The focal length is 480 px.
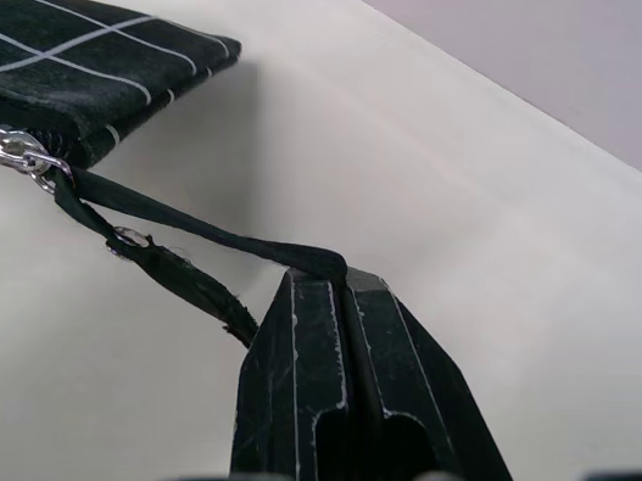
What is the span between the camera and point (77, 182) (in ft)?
0.34

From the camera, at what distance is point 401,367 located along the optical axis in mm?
64

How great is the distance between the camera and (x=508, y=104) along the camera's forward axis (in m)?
0.26

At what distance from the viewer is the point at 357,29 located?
26.1 centimetres

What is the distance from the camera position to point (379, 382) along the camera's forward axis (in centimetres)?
6.1

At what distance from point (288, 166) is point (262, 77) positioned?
2.11 inches

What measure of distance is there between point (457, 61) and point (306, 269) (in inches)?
8.69

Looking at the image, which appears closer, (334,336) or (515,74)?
(334,336)

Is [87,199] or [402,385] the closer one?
[402,385]

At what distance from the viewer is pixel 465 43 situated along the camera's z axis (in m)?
0.27

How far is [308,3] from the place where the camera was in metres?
0.26

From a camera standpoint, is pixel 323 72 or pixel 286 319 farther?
pixel 323 72

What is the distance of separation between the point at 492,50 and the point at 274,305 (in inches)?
9.67

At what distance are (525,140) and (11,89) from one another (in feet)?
0.74

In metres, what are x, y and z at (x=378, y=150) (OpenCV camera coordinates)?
(0.027, -0.043, 0.228)

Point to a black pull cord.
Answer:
(194,225)

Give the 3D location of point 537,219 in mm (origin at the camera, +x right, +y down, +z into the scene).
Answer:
(98, -10, 225)

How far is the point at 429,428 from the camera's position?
0.193ft
